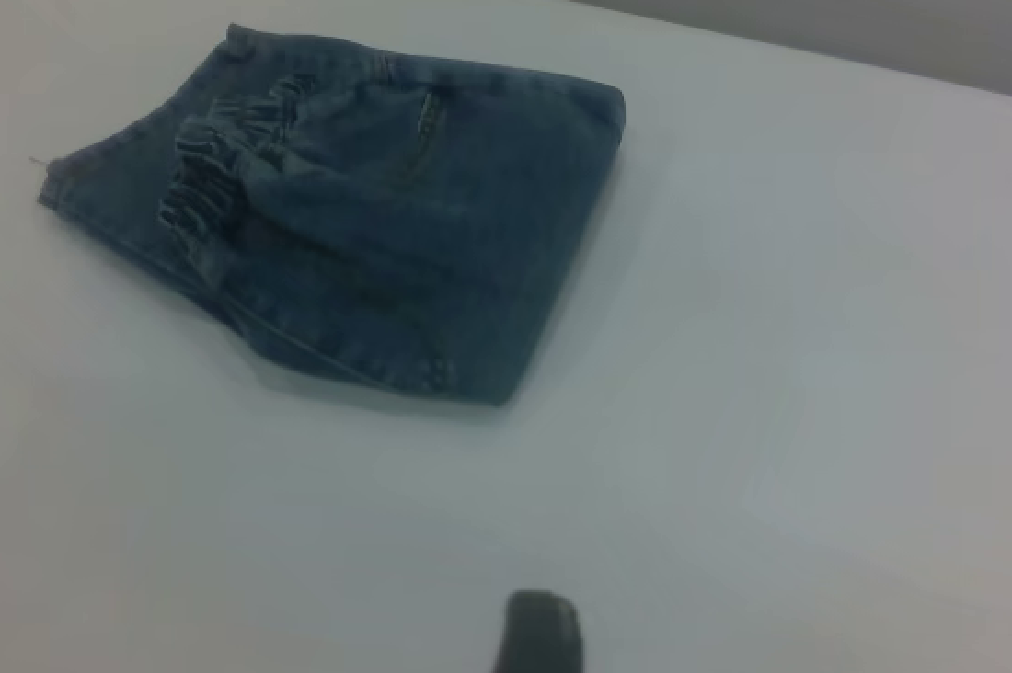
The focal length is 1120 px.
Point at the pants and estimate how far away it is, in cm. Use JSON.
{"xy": [407, 228], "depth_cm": 58.1}
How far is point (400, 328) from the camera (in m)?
0.559
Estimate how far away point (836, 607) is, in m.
0.467
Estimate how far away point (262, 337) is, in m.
0.557
